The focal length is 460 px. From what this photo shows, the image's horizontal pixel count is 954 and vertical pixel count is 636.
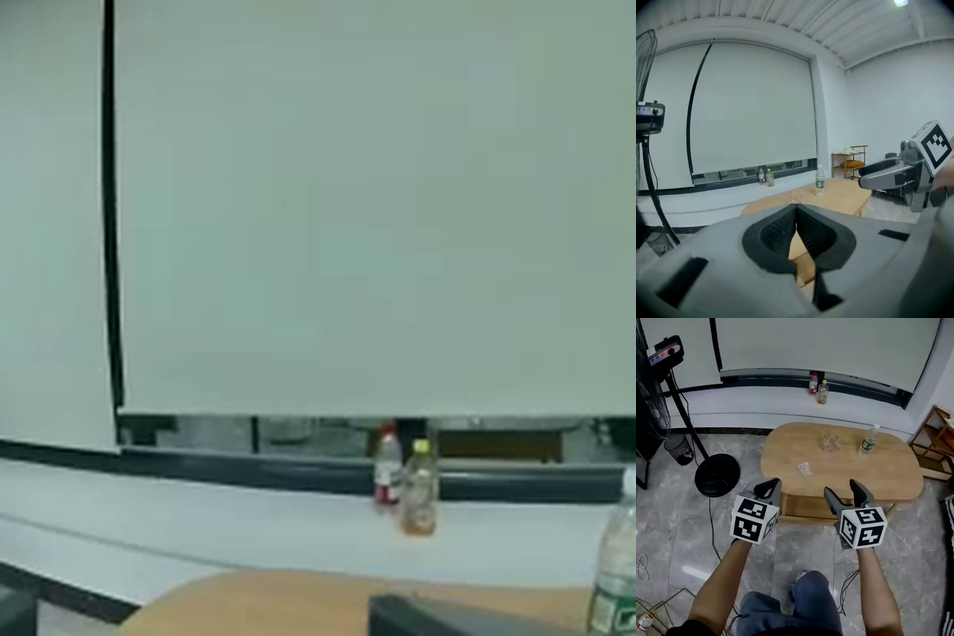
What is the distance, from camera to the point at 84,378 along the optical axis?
1334 millimetres

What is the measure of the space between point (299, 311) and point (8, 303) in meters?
1.090

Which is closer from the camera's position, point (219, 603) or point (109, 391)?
point (219, 603)

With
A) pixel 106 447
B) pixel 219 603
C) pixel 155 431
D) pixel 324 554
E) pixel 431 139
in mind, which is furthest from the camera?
pixel 155 431

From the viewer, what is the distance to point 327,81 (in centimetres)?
120.8

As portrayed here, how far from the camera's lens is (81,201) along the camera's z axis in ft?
4.501

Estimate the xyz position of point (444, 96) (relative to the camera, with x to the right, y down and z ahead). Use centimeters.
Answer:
(32.3, -54.0, 114.1)

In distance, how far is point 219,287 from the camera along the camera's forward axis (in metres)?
1.246

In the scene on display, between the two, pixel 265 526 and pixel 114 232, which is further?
pixel 114 232

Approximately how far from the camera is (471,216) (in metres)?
1.117

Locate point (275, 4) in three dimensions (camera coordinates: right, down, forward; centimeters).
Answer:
(-8.1, -90.8, 125.0)

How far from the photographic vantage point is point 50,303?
4.547 feet

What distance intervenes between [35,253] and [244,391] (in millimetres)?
909

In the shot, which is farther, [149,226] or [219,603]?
[149,226]

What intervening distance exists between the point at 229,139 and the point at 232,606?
3.759ft

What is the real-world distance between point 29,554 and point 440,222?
1.513 meters

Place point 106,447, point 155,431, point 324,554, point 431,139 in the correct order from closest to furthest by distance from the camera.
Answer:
point 324,554 → point 431,139 → point 106,447 → point 155,431

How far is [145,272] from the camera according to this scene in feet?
4.268

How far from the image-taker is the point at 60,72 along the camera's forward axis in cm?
143.0

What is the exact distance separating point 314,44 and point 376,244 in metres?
0.582

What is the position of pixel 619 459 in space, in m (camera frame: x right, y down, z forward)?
(0.858, 0.363, 1.229)

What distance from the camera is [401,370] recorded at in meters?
1.134

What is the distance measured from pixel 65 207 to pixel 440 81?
3.860 ft
